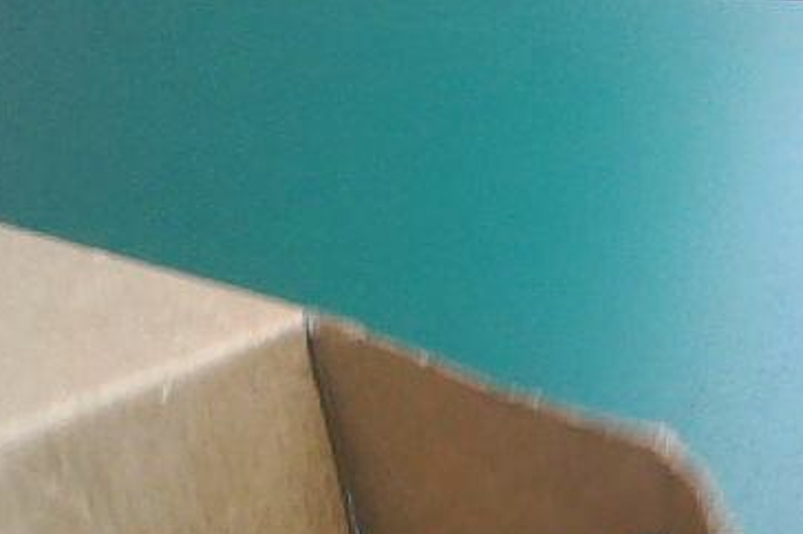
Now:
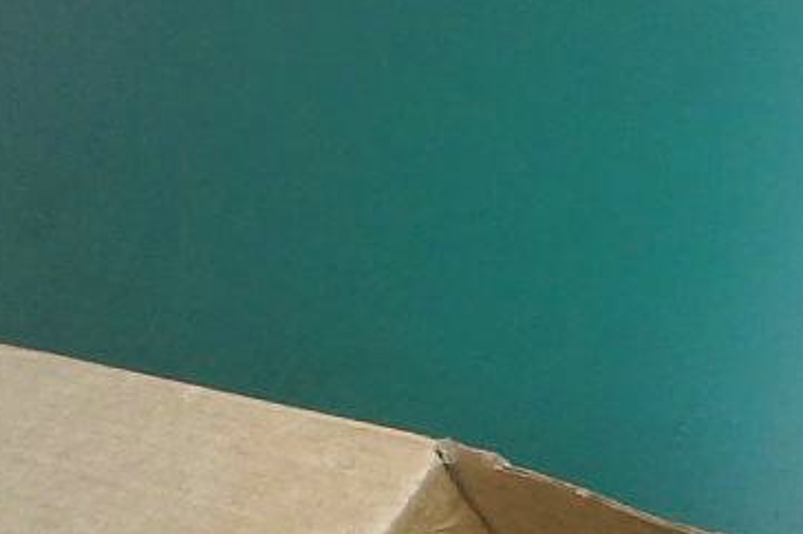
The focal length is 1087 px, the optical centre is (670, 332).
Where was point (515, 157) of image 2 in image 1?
[371, 181]
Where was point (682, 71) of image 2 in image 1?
[520, 122]
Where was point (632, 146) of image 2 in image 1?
[478, 172]
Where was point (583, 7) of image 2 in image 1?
[432, 78]
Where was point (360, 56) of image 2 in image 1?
[221, 110]
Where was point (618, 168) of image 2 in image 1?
[466, 188]
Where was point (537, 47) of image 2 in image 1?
[390, 105]
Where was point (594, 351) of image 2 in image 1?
[447, 318]
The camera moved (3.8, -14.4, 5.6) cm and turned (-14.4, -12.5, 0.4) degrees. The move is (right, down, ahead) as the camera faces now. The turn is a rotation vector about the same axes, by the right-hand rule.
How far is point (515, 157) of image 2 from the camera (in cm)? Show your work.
In image 1: (371, 181)
Lens distortion: small
With the camera's turn undone = (371, 181) rotated by (14.4, 12.5, -0.4) degrees = (603, -102)
Parallax in y = -102 - 157 = -259 px
Pixels from centre = -102 - 332 = -434 px
Depth = (focal length * move down - pixels from centre * move ahead) / parallax = (1087 * (-14.4) - (-434) * 5.6) / (-259) = (-15652.8 - (-2430.4)) / (-259) = -13222.4 / (-259) = 51.1 cm
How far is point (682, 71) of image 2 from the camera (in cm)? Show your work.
In image 1: (520, 122)
Lens distortion: small
With the camera's turn undone = (520, 122) rotated by (14.4, 12.5, -0.4) degrees = (754, -181)
Parallax in y = -181 - 71 = -252 px
Pixels from centre = -181 - 332 = -513 px
Depth = (focal length * move down - pixels from centre * move ahead) / parallax = (1087 * (-14.4) - (-513) * 5.6) / (-252) = (-15652.8 - (-2872.8)) / (-252) = -12780 / (-252) = 50.7 cm
